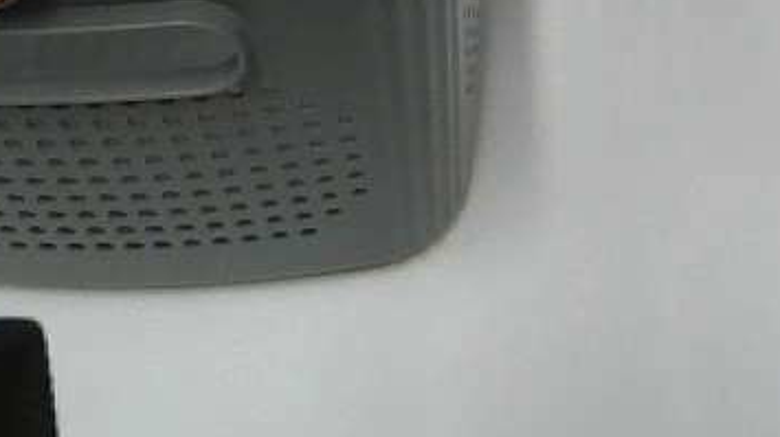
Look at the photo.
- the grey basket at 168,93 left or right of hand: left
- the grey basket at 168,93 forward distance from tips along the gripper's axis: 18 centimetres
